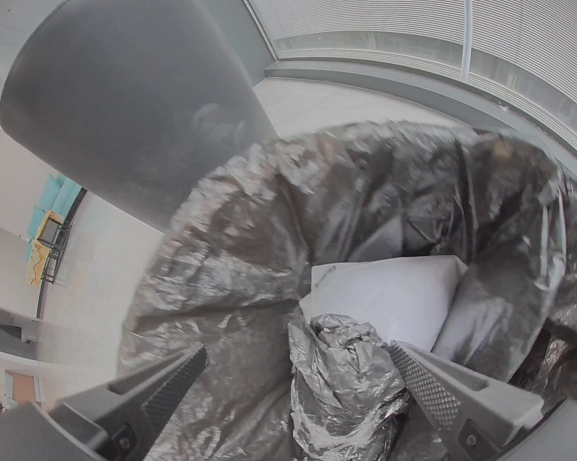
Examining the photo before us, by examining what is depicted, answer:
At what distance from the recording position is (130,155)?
0.575 feet

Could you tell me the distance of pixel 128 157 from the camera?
176 mm

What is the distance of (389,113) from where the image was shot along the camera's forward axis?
0.394 metres

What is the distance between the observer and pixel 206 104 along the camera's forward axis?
20.0 centimetres

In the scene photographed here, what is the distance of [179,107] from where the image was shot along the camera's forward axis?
0.180m

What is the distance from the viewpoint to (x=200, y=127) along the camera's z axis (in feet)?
0.681

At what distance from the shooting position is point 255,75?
76.0cm

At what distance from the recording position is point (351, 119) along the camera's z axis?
42.8 cm
